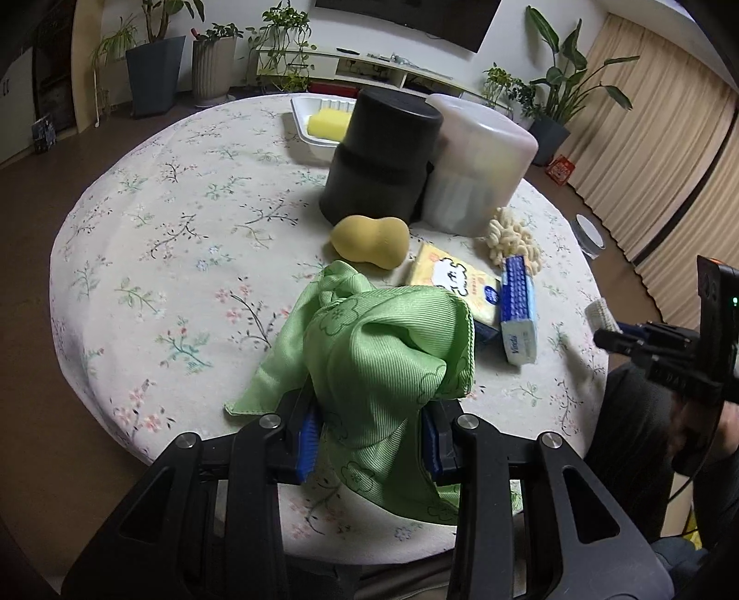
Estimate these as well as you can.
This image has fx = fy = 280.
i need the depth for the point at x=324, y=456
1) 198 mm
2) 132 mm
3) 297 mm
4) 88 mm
2) 132 mm
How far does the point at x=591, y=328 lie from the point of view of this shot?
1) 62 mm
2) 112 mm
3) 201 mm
3) 201 mm
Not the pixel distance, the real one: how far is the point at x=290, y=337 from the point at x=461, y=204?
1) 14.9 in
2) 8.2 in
2) 8.2 in
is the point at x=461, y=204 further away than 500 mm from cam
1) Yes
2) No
2) No
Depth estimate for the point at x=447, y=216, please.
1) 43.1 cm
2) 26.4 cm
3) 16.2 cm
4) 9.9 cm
2) 26.4 cm
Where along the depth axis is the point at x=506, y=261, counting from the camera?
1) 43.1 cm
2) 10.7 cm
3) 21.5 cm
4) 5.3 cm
3) 21.5 cm
